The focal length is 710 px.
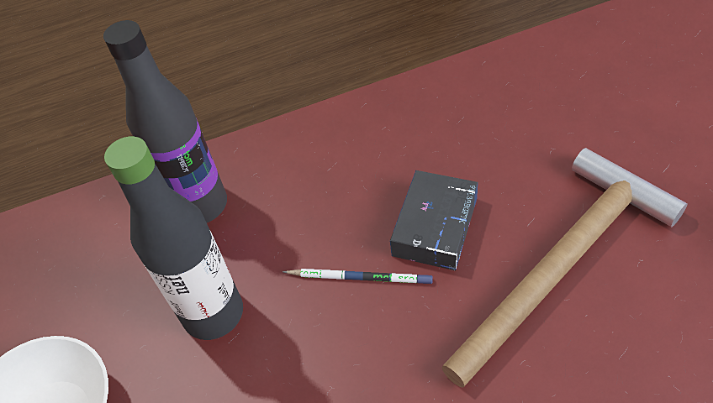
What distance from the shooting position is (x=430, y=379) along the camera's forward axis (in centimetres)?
61.4

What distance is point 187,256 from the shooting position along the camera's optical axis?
1.828 feet

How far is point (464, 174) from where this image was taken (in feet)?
2.453

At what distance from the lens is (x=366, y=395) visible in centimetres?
61.2

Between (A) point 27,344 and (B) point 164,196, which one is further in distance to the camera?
(A) point 27,344

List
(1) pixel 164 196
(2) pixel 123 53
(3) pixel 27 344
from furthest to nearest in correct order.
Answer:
(3) pixel 27 344, (2) pixel 123 53, (1) pixel 164 196

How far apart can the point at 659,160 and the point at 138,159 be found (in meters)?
0.523

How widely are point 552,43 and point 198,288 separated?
0.525 meters

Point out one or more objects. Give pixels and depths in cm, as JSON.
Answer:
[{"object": "bottle", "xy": [175, 244], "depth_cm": 54.6}, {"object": "pen", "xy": [362, 275], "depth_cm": 67.6}, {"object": "hammer", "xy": [563, 257], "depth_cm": 64.6}]

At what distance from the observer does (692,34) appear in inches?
33.09

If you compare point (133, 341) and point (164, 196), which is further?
point (133, 341)

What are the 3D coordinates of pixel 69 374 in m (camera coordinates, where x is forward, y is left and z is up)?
(0.643, 0.260, -0.157)

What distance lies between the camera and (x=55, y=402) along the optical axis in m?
0.632

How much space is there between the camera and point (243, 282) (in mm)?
694

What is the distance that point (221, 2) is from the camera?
2.213 metres

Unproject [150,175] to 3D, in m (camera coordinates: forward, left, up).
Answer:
(0.505, 0.146, 0.019)

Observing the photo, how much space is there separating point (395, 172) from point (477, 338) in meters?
0.222

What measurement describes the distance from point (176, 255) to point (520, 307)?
11.66 inches
